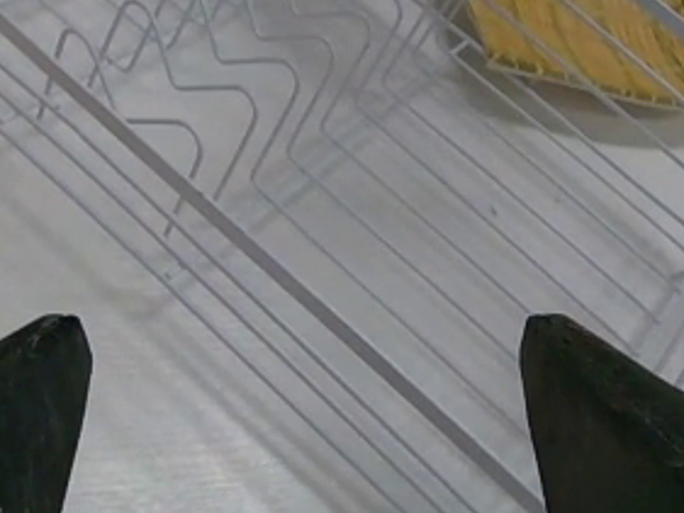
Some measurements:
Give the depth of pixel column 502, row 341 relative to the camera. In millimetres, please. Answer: Close to 507 mm.
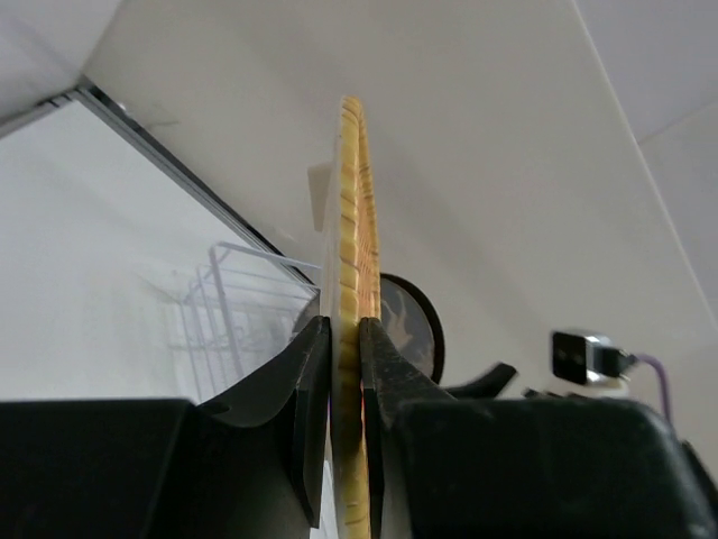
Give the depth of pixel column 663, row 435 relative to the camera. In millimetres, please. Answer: Close to 32 mm.
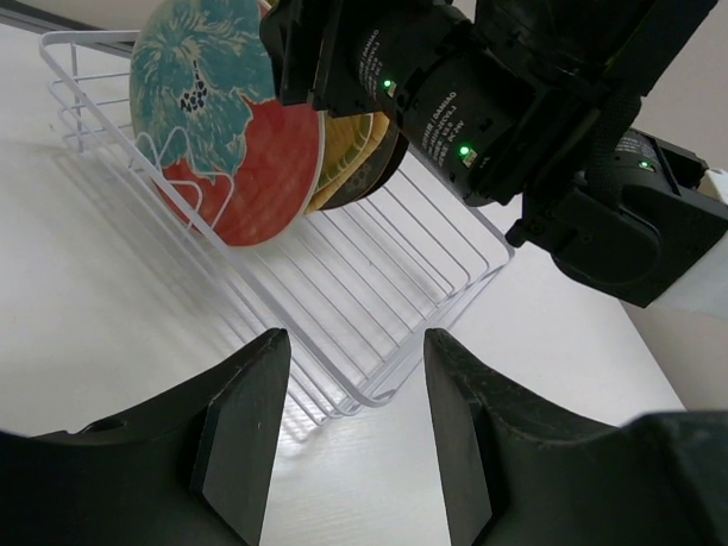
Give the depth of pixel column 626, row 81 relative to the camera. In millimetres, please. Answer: Close to 170 mm.
